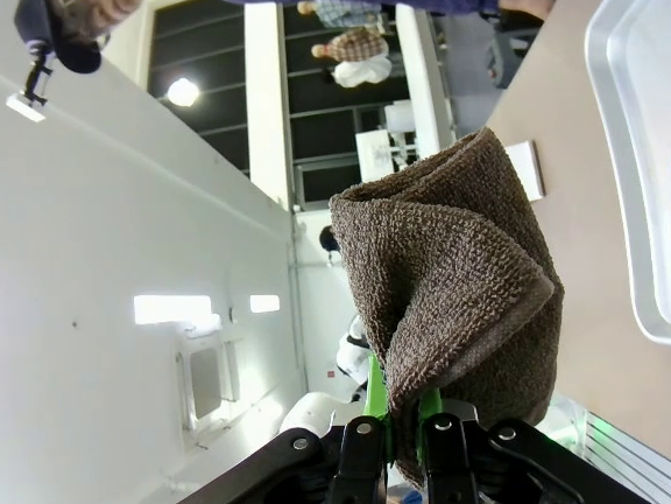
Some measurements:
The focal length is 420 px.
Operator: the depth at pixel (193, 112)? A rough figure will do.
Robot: 623 cm
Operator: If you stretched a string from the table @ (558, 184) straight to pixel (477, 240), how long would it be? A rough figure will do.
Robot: 61 cm
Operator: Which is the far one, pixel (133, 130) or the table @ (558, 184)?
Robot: pixel (133, 130)
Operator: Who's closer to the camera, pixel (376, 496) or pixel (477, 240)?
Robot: pixel (376, 496)
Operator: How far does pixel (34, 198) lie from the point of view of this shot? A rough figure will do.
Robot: 165 cm
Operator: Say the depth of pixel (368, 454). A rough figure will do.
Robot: 9 cm
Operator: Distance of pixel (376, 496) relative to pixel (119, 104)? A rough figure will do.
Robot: 292 cm
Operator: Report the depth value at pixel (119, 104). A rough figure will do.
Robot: 242 cm
